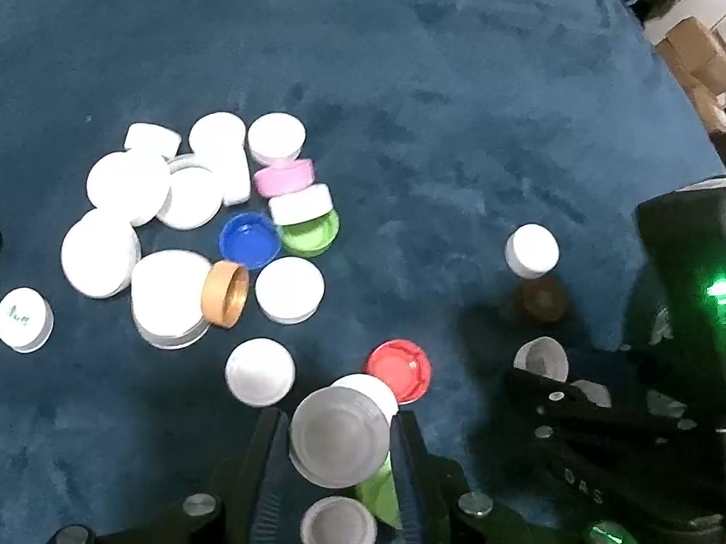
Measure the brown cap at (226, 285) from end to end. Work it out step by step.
Physical size ≈ 2.7 cm
Endpoints: (215, 324), (234, 262)
Apparent size = √((234 - 215)² + (324 - 262)²) = 65 px
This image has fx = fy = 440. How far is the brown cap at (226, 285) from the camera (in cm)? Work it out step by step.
Distance = focal length × physical size / apparent size = 440 × 2.7 / 65 = 18.3 cm
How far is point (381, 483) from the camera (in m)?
0.17
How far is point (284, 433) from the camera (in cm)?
11.2
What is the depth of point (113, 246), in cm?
17.7
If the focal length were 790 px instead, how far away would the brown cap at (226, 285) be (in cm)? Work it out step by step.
Distance = focal length × physical size / apparent size = 790 × 2.7 / 65 = 32.8 cm
